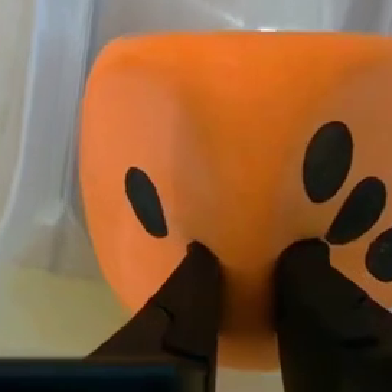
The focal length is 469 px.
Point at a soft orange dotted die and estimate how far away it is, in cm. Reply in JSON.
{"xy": [264, 159], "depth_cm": 8.4}
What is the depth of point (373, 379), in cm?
4.9
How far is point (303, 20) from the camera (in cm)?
17.8
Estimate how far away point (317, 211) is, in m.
0.095
